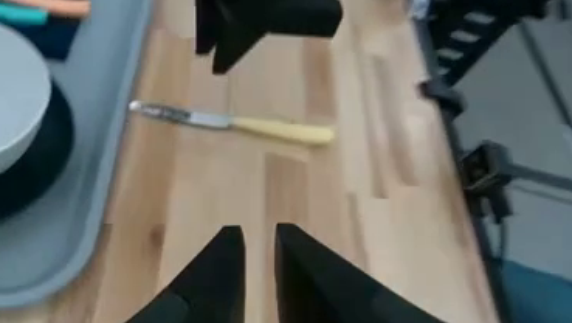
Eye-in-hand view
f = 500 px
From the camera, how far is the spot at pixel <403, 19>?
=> 78.4 cm
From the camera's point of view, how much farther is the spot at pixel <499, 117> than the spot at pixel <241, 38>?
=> 201.7 cm
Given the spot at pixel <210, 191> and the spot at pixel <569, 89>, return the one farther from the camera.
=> the spot at pixel <569, 89>
